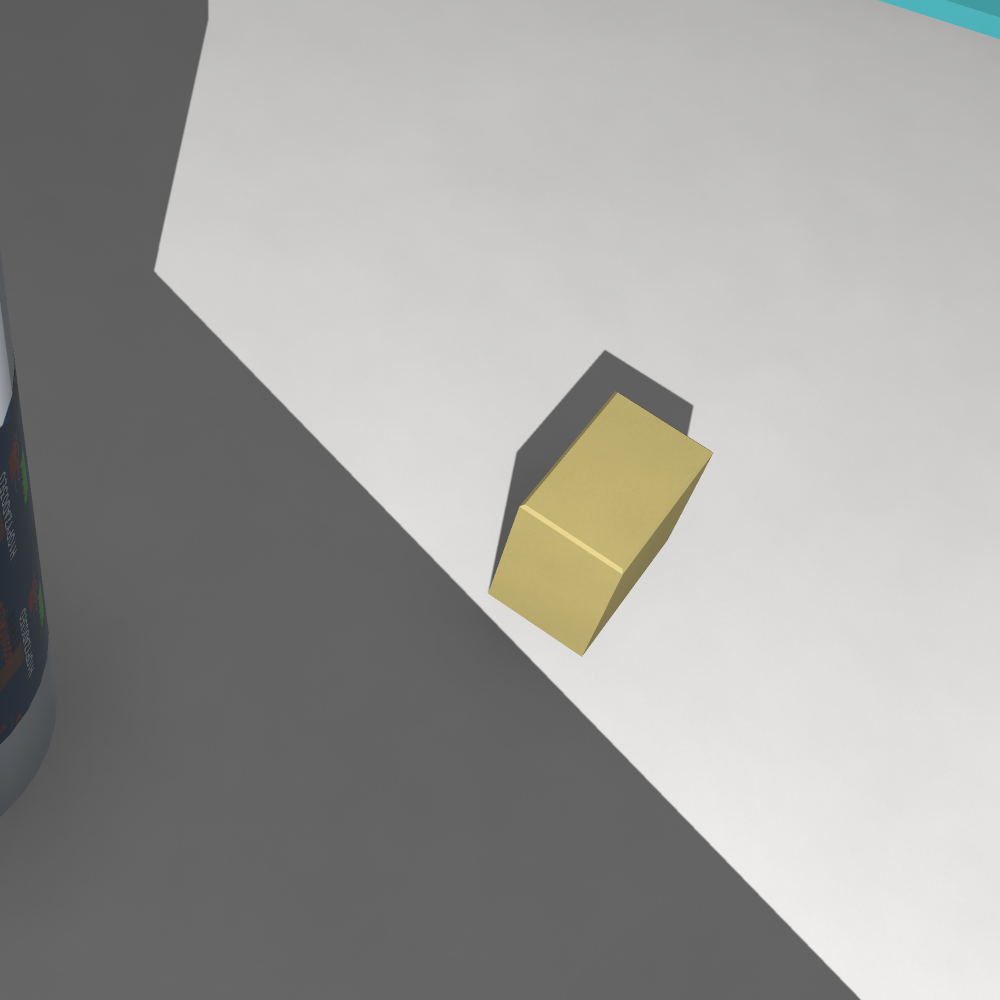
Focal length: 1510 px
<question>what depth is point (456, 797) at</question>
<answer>440 mm or so.</answer>
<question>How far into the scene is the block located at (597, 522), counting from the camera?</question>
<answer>It's 438 mm away.</answer>
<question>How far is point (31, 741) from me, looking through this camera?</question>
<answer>It's 403 mm away.</answer>
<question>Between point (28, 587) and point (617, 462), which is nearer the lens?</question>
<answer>Pretty sure it's point (28, 587).</answer>
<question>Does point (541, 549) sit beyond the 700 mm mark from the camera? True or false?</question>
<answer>false</answer>
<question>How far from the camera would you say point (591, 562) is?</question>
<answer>Roughly 435 mm.</answer>
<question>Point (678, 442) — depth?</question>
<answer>I'd estimate 460 mm.</answer>
